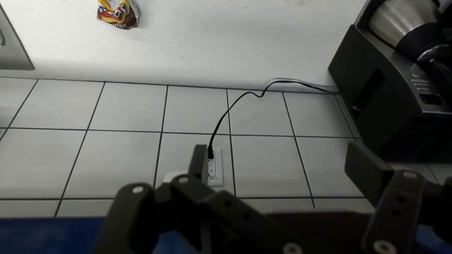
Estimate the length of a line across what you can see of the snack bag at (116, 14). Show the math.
Actual size ≈ 9.7 cm
Edge pixels: (97, 14), (138, 14)
Apparent size = 138 - 97 = 41 px
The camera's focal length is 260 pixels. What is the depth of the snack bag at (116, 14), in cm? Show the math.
Depth = focal length · actual size / apparent size = 260 · 9.7 / 41 = 61.5 cm
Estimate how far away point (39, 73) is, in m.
0.82
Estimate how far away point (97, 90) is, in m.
0.82
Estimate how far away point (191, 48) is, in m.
0.77
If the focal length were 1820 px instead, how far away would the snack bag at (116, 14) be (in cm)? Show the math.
Depth = focal length · actual size / apparent size = 1820 · 9.7 / 41 = 430.6 cm
